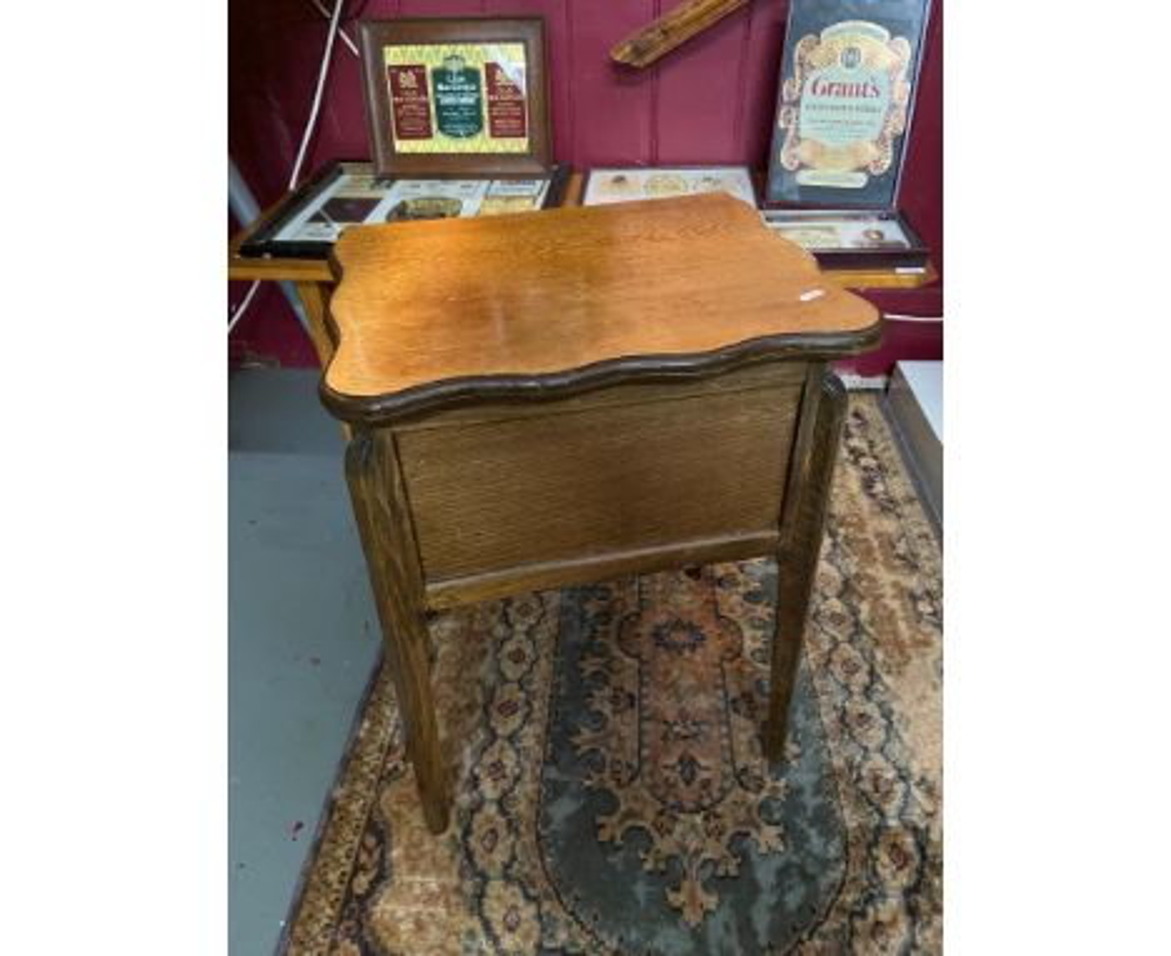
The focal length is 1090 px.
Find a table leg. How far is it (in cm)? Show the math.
Pixel: (401, 609)
Edge pixels: (361, 434), (441, 829)
Apparent size = √((441 - 361)² + (829 - 434)²) = 403 px
True size ≈ 35.7 cm
Depth = focal length × true size / apparent size = 1090 × 35.7 / 403 = 96.6 cm
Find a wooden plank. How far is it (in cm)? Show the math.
Pixel: (599, 479)
Edge pixels: (414, 509), (789, 444)
Apparent size = √((789 - 414)² + (509 - 444)²) = 381 px
True size ≈ 34.1 cm
Depth = focal length × true size / apparent size = 1090 × 34.1 / 381 = 97.6 cm
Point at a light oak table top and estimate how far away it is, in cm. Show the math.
Pixel: (574, 301)
Edge pixels: (334, 321), (864, 301)
Apparent size = √((864 - 334)² + (321 - 301)²) = 530 px
True size ≈ 47.0 cm
Depth = focal length × true size / apparent size = 1090 × 47.0 / 530 = 96.7 cm
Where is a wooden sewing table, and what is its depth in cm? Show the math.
Pixel: (581, 416)
Edge pixels: (351, 481), (876, 331)
Apparent size = √((876 - 351)² + (481 - 331)²) = 546 px
True size ≈ 48.5 cm
Depth = focal length × true size / apparent size = 1090 × 48.5 / 546 = 96.8 cm
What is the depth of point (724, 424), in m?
0.964
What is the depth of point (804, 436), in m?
0.982
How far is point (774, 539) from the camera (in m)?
1.065
